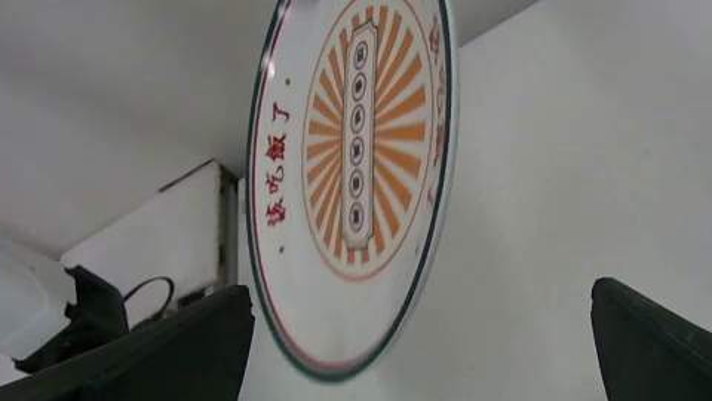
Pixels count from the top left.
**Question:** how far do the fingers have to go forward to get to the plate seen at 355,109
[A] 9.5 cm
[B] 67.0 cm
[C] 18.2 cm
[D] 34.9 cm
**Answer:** [A] 9.5 cm

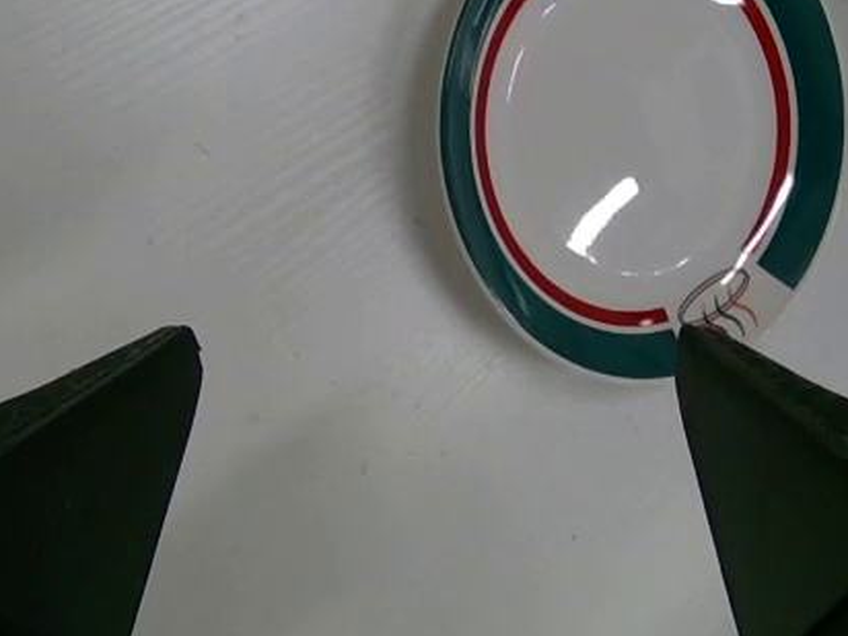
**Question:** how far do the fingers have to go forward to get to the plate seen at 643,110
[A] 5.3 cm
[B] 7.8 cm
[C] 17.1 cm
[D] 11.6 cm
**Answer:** [C] 17.1 cm

